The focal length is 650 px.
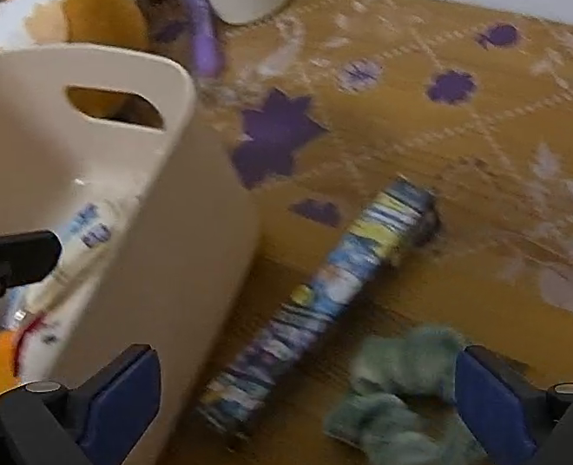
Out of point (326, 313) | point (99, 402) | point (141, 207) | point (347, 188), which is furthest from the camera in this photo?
point (347, 188)

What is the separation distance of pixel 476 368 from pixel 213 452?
19.7 cm

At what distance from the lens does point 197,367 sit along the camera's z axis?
0.303 metres

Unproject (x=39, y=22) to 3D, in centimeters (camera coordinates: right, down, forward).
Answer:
(-15.9, -13.2, 37.3)

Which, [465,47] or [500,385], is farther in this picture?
[465,47]

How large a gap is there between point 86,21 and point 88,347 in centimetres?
23.2

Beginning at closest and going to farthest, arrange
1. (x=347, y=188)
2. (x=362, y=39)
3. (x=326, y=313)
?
(x=326, y=313), (x=347, y=188), (x=362, y=39)

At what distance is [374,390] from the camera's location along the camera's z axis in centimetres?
25.7

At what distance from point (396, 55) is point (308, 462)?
24.6cm

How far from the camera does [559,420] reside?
3.60 inches

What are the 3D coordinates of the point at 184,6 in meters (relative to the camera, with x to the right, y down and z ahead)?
(-0.081, -0.174, 0.474)

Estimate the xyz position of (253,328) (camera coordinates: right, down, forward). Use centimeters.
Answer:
(-1.6, 4.7, 31.2)

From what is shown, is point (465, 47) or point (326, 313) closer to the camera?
point (326, 313)

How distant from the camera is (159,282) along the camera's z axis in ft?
0.860

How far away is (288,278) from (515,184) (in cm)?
12.4

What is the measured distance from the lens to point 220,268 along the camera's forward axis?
30.7 cm

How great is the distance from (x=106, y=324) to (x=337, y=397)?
0.352 ft

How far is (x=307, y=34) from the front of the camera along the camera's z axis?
0.422m

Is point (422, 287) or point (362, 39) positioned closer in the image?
point (422, 287)

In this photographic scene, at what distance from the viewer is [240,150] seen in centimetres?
37.9

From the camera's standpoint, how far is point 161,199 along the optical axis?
251mm

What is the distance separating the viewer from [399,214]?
297mm

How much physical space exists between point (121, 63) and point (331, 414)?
19.0 centimetres
